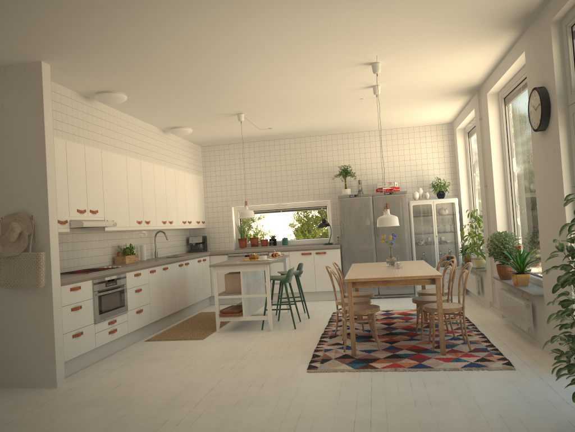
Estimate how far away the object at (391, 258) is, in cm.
573.0
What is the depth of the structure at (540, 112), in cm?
419.1
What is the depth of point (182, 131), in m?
7.629
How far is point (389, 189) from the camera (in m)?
8.479
